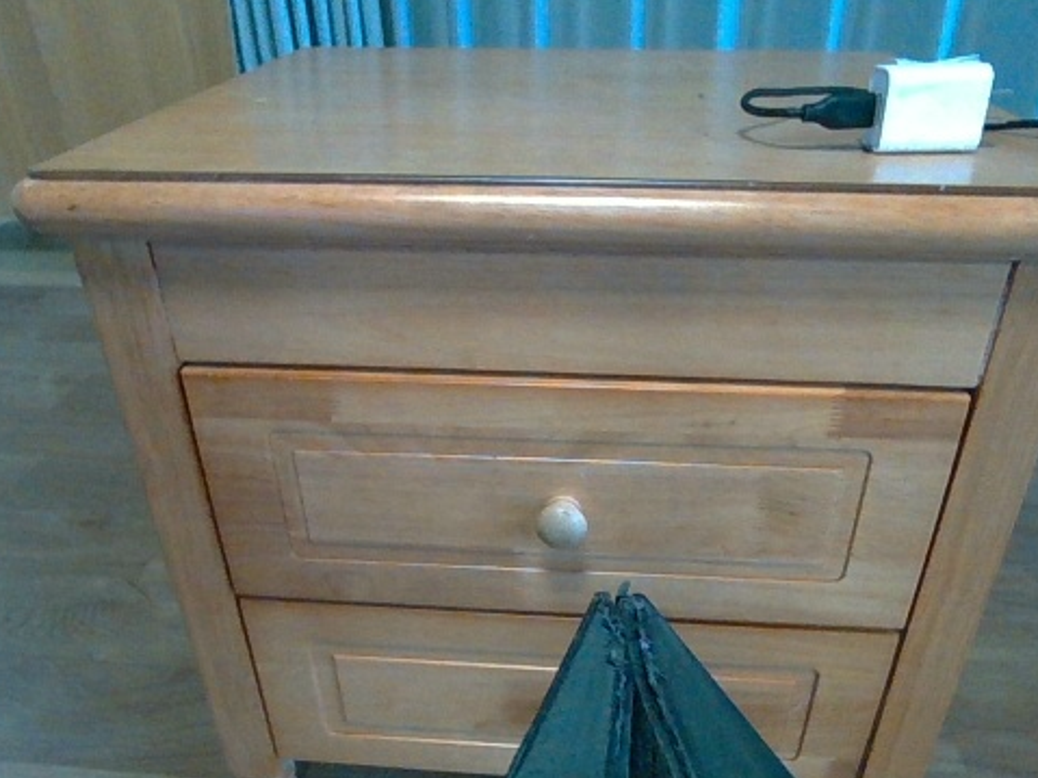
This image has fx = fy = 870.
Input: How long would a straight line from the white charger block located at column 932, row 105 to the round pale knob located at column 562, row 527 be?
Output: About 9.9 in
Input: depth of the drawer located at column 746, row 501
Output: About 16.7 in
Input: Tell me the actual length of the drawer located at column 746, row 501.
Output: About 14.4 in
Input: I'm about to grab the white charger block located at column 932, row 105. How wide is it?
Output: About 2.0 in
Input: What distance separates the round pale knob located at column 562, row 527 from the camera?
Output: About 16.5 in
